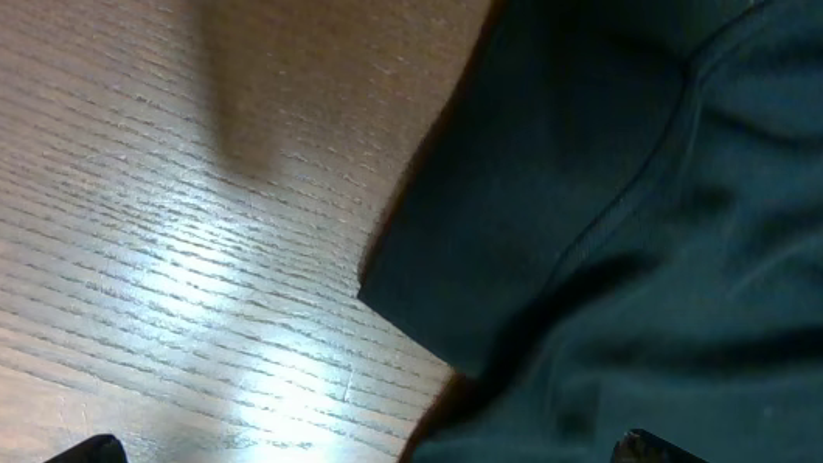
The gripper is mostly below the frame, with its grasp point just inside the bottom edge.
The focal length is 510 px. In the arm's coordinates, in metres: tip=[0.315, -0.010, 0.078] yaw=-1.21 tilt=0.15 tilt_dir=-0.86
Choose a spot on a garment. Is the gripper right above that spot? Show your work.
Garment: at (637, 232)
Going straight down, the gripper lands at: (332, 275)
Error right in the picture: about 0.111 m
Error up in the picture: about 0.013 m
Picture right, in the arm's axes = (cos(yaw), sin(yaw)) = (cos(-1.21), sin(-1.21)) = (0.353, -0.936)
Picture up, in the arm's axes = (-sin(yaw), cos(yaw)) = (0.936, 0.353)
Move = error right * picture right + error up * picture up = 0.111 * (0.353, -0.936) + 0.013 * (0.936, 0.353) = (0.051, -0.099) m
Goal = tip + move = (0.315, -0.010) + (0.051, -0.099) = (0.366, -0.109) m
Length of the move = sqrt(0.051^2 + (-0.099)^2) = 0.111 m
Lined up (within 0.02 m)? 0.111 >= 0.02, so no
